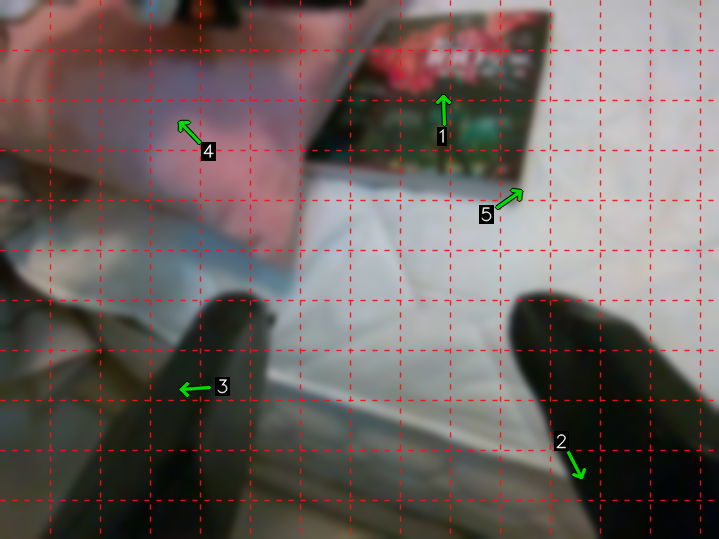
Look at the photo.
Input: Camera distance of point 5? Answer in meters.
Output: 0.271 m
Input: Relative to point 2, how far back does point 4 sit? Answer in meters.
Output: 0.159 m
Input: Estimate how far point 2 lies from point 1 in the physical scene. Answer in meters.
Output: 0.288 m
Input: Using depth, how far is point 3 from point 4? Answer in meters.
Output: 0.208 m
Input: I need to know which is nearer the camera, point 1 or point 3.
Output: point 3
